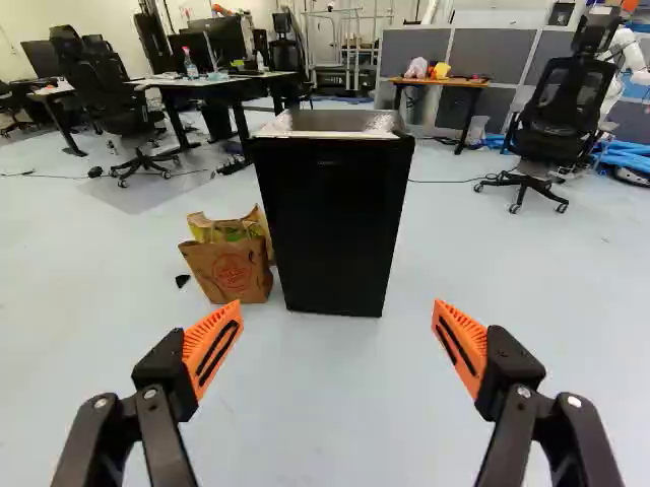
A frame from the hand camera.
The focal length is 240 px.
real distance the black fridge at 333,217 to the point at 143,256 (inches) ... 53.1
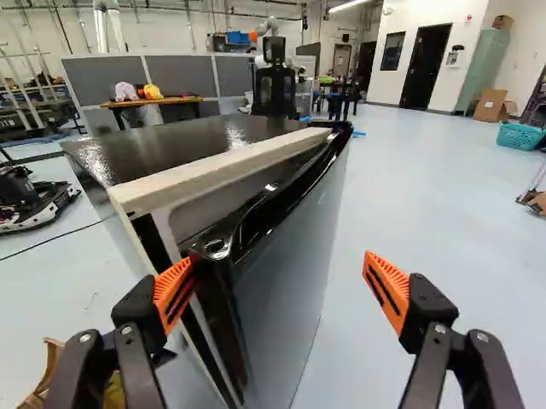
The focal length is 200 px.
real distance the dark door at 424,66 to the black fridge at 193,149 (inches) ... 294.8
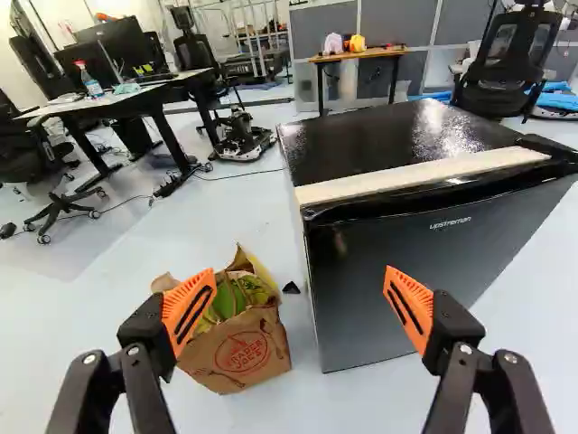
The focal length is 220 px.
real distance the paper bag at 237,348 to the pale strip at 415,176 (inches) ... 28.1
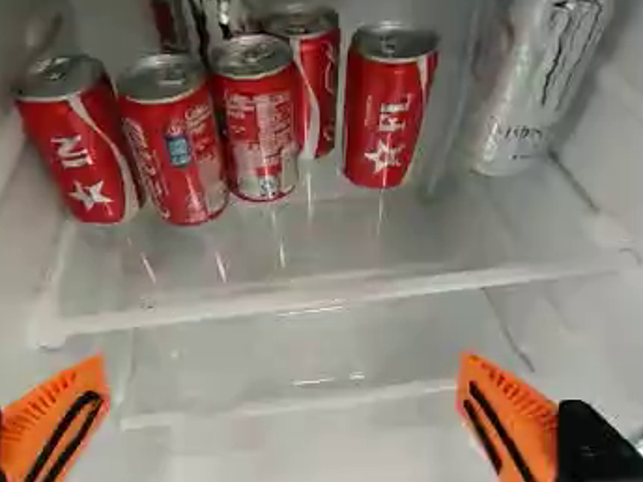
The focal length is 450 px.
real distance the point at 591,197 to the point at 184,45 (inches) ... 12.3
